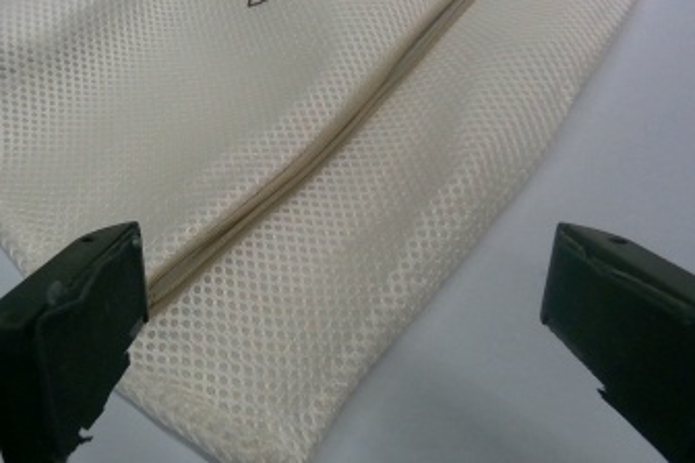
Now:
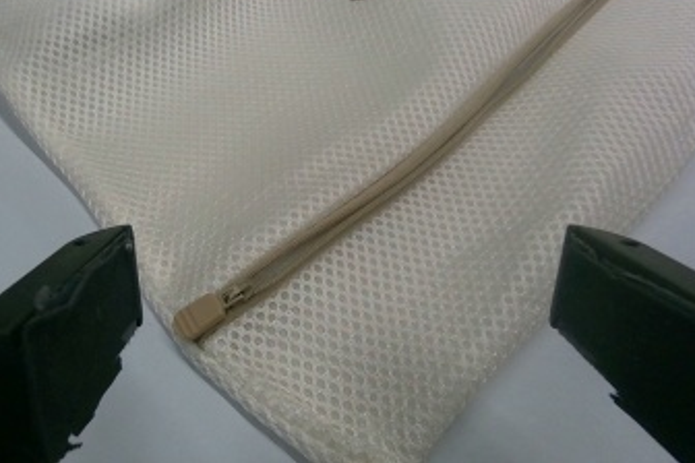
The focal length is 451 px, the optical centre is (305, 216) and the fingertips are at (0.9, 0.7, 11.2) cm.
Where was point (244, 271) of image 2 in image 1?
[148, 280]
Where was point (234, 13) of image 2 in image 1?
[137, 31]
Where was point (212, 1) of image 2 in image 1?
[112, 22]
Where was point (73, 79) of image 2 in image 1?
out of view
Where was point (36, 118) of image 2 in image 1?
out of view
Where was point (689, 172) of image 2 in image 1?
[564, 135]
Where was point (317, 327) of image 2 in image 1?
[219, 326]
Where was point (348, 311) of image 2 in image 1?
[248, 307]
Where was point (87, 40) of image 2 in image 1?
out of view
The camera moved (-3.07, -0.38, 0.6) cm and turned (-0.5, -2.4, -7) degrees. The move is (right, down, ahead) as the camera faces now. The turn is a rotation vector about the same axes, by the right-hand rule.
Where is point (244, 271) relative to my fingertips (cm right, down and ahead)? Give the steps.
In image 1: (148, 280)
Lens distortion: small
Without the rotation = (148, 280) rotated by (0.5, 2.4, 7) degrees = (163, 257)
Parallax in x = 163 - 244 = -81 px
Pixels from centre = 163 - 305 = -142 px
Depth = (focal length × move right - pixels from centre × move ahead) / parallax = (451 × (-3.07) - (-142) × 0.6) / (-81) = (-1384.57 - (-85.2)) / (-81) = -1299.37 / (-81) = 16.0 cm
Right of the camera = (x - centre x) × depth / focal length = (244 - 305) × 16.0 / 451 = -2.2 cm
Down from the camera = (y - centre y) × depth / focal length = (271 - 216) × 16.0 / 451 = 2.0 cm
Offset = (right, down, depth) - fingertips = (-2.2, 2.0, 16.0) - (0.9, 0.7, 11.2) = (-3.1, 1.3, 4.8) cm
Between the fingers? no
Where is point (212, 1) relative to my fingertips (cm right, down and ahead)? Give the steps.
In image 1: (112, 22)
Lens distortion: small
Without the rotation = (112, 22) rotated by (0.5, 2.4, 7) degrees = (158, 0)
Parallax in x = 158 - 212 = -54 px
Pixels from centre = 158 - 305 = -147 px
Depth = (focal length × move right - pixels from centre × move ahead) / parallax = (451 × (-3.07) - (-147) × 0.6) / (-54) = (-1384.57 - (-88.2)) / (-54) = -1296.37 / (-54) = 24.0 cm
Right of the camera = (x - centre x) × depth / focal length = (212 - 305) × 24.0 / 451 = -4.9 cm
Down from the camera = (y - centre y) × depth / focal length = (1 - 216) × 24.0 / 451 = -11.4 cm
Offset = (right, down, depth) - fingertips = (-4.9, -11.4, 24.0) - (0.9, 0.7, 11.2) = (-5.8, -12.1, 12.8) cm
Between the fingers? no
